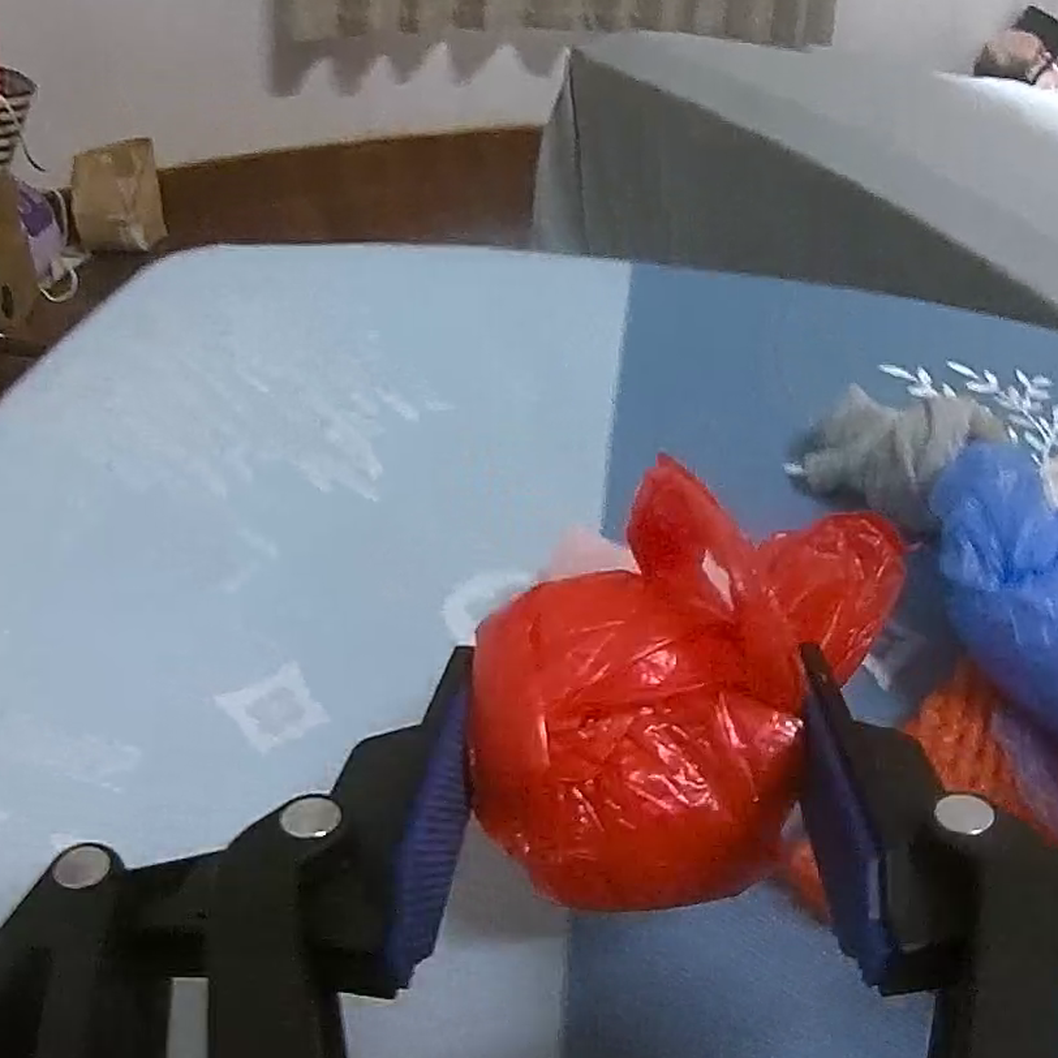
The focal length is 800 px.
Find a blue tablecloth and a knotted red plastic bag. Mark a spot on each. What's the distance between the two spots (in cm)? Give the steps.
Blue tablecloth: pixel (180, 510), depth ≈ 23.2 cm
Knotted red plastic bag: pixel (636, 744), depth ≈ 9.6 cm
Gap across the image ≈ 15.0 cm
Depth gap = 23.2 − 9.6 = 13.6 cm
Distance = √(gap across the image² + depth gap²) = √(15.0² + 13.6²) = 20.2 cm
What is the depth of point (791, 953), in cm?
14.5
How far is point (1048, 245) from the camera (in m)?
0.711
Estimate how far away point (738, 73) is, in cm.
119.4
